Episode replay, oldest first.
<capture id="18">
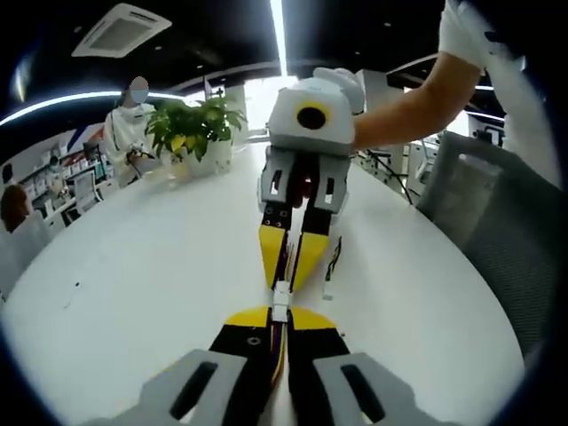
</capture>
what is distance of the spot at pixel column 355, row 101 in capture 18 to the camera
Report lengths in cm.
14.0 cm

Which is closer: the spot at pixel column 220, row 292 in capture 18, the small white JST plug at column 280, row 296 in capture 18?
The small white JST plug at column 280, row 296 in capture 18

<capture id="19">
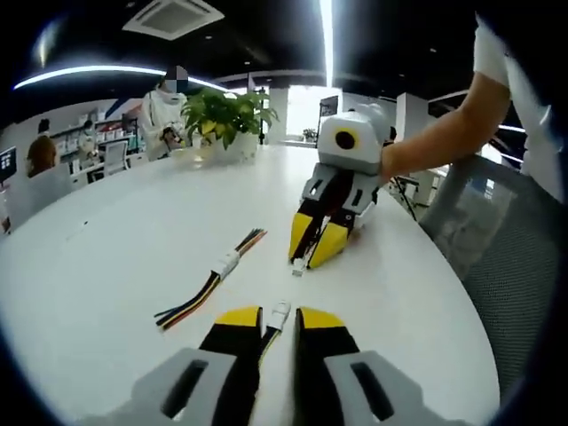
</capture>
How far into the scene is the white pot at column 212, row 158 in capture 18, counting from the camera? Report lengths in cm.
59.8 cm

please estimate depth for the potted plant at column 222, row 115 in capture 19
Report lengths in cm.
56.3 cm

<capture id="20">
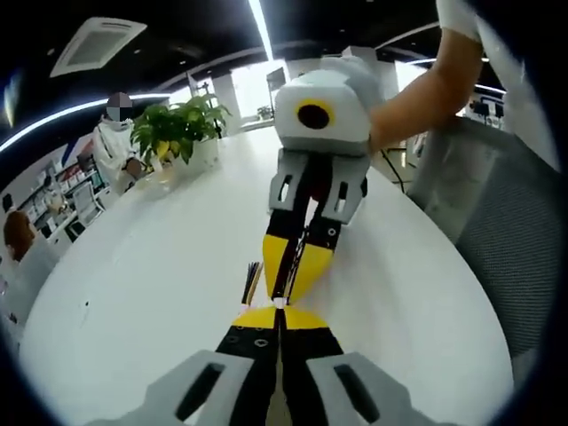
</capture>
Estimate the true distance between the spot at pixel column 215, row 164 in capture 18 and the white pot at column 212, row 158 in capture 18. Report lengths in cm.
2.6 cm

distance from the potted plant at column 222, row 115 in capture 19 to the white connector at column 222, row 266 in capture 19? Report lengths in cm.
59.9 cm

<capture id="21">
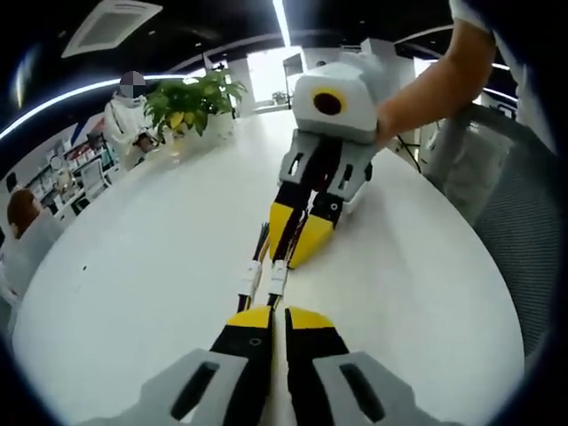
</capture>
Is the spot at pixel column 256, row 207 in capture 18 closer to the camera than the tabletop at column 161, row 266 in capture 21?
No

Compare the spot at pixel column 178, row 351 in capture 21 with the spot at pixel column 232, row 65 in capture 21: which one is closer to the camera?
The spot at pixel column 178, row 351 in capture 21

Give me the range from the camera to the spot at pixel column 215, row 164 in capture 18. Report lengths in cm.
61.5 cm

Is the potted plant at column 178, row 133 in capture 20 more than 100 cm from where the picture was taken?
No

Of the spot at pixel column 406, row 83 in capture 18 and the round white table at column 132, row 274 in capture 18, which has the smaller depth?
The round white table at column 132, row 274 in capture 18

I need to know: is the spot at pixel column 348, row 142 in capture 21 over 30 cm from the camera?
No

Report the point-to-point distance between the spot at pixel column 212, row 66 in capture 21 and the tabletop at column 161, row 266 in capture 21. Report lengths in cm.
229.8 cm

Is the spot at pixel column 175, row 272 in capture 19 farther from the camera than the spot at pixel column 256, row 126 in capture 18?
No

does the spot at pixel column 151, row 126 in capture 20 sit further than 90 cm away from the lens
No

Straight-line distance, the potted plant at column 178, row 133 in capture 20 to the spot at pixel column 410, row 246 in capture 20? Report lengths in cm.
66.7 cm

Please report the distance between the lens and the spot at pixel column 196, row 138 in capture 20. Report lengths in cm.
56.3 cm

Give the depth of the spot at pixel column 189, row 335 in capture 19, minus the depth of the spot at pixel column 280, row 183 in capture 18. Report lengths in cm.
-6.6 cm

